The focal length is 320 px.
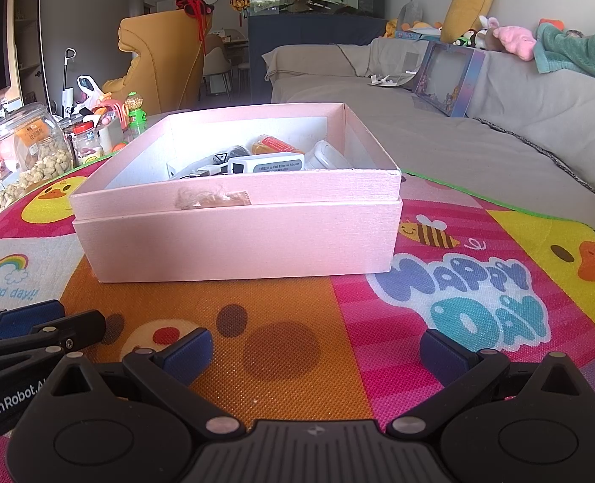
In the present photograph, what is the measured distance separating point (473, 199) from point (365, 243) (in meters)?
0.216

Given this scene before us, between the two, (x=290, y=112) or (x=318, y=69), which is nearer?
(x=290, y=112)

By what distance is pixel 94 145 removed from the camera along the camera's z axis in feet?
2.321

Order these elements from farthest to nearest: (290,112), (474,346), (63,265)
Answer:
(290,112) → (63,265) → (474,346)

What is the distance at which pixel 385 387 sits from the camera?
0.129m

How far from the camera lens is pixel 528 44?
0.618 metres

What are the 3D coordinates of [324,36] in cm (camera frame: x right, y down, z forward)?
(16.4, -143.1, 186.0)

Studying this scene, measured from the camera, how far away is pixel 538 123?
2.169 ft

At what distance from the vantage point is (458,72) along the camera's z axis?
0.921 m

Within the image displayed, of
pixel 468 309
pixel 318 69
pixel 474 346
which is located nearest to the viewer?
pixel 474 346

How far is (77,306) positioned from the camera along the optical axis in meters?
0.175

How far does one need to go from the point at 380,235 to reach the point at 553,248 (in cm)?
22.3

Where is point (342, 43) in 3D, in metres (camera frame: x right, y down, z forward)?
(0.294, -1.412, 1.910)

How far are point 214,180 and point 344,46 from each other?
6.799 feet

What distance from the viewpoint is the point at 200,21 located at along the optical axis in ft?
5.091

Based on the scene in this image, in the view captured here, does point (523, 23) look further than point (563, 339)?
Yes

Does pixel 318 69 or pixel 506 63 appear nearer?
pixel 506 63

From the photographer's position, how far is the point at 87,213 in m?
0.162

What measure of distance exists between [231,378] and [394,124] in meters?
0.823

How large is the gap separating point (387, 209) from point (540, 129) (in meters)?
0.855

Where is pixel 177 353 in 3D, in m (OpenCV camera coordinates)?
(-0.041, 0.037, 0.097)

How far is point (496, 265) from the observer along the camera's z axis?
213mm

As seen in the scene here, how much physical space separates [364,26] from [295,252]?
2.330 metres
